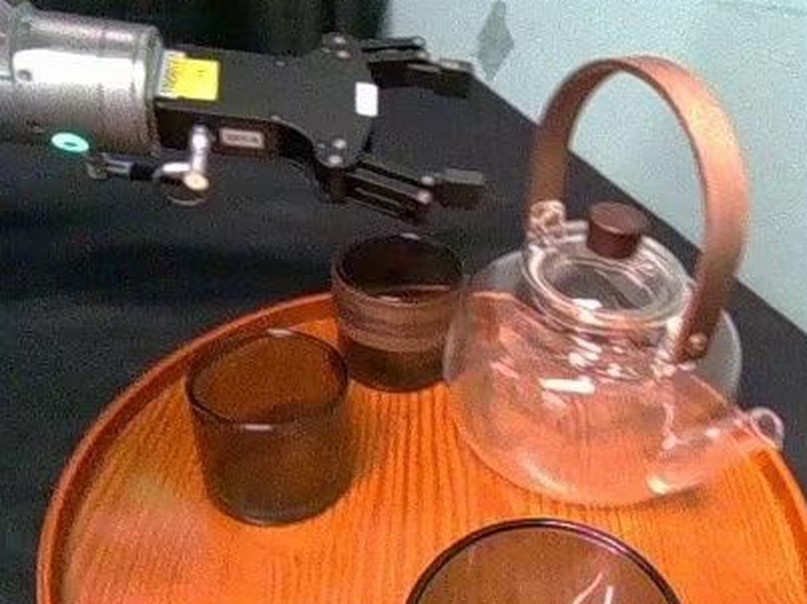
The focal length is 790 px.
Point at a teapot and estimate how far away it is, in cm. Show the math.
Position in the image: (591, 362)
Edge pixels: (565, 81), (628, 501)
Apparent span = sqrt((628 - 565)**2 + (501 - 81)**2) = 425 px
Physical span ~ 18.5 cm
Distance from the camera = focal length * physical span / apparent span = 790 * 18.5 / 425 = 34.4 cm
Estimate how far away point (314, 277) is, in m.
0.505
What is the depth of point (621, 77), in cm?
63.5
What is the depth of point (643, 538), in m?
0.363
